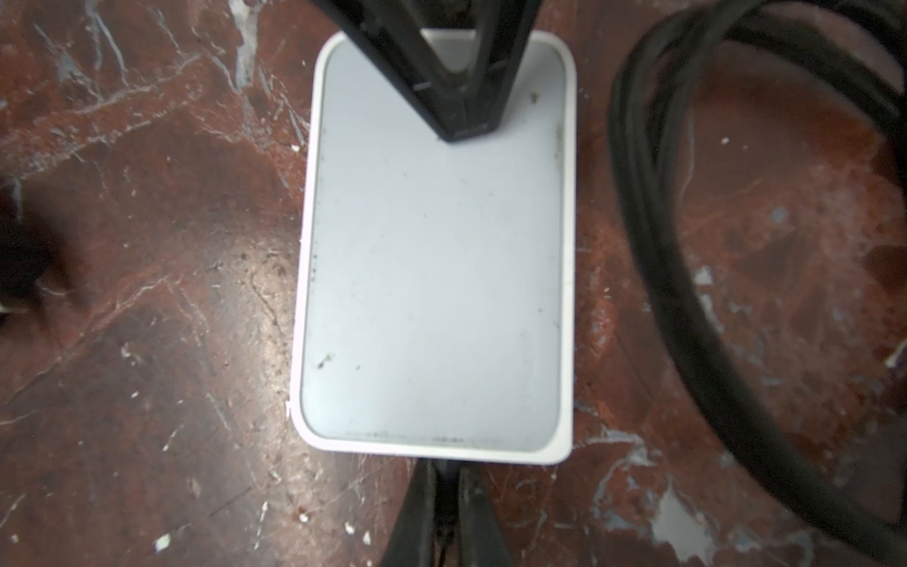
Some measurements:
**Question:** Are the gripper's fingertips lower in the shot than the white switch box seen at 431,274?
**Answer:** Yes.

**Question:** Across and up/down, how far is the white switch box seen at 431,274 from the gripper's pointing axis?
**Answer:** Move 0.1 in to the left and 2.1 in up.

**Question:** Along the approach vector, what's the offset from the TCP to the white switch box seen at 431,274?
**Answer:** Looks like 0.6 in.

